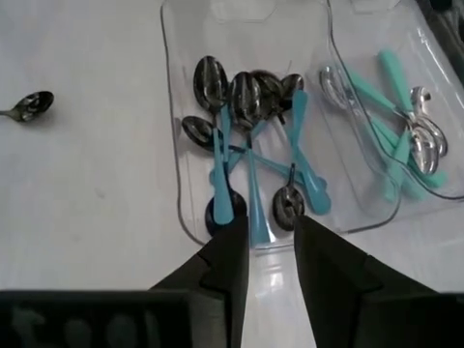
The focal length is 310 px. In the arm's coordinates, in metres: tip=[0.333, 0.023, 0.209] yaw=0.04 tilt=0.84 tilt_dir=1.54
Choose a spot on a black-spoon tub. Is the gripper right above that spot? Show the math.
Black-spoon tub: at (184, 207)
Spot straight below the gripper: (234, 298)
Gap right in the picture ≈ -0.056 m
Gap up in the picture ≈ 0.089 m
Picture right, in the arm's axes = (cos(yaw), sin(yaw)) = (cos(0.04), sin(0.04)) = (0.999, 0.040)
Picture up, in the arm's axes = (-sin(yaw), cos(yaw)) = (-0.040, 0.999)
Move = gap right · picture right + gap up · picture up = -0.056 · (0.999, 0.040) + 0.089 · (-0.040, 0.999) = (-0.060, 0.087) m
New position = tip + move = (0.333, 0.023) + (-0.060, 0.087) = (0.273, 0.110) m
Length of the move = √((-0.060)² + 0.087²) = 0.106 m
Lined up (within 0.02 m)? 0.106 ≥ 0.02, so no
